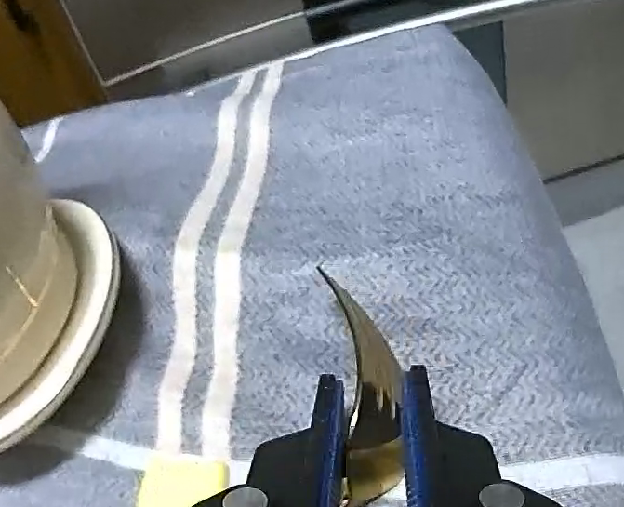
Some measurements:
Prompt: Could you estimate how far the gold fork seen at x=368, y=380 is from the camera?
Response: 134 mm from the camera.

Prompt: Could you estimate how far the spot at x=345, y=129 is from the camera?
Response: 213 mm from the camera.

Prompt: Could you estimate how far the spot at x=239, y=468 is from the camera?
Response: 135 mm from the camera.

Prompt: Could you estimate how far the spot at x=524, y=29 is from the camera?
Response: 536 mm from the camera.

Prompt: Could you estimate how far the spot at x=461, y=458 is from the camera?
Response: 87 mm from the camera.

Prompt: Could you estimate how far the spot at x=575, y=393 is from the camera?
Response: 124 mm from the camera.

